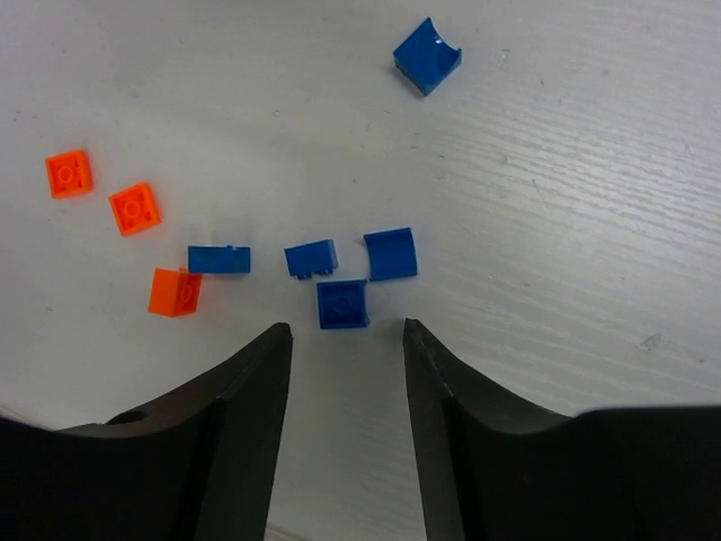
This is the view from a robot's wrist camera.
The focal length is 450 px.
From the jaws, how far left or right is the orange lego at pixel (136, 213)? 7.9 cm left
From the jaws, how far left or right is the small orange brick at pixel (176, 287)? 5.9 cm left
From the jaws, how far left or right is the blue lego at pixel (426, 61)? 2.6 cm right
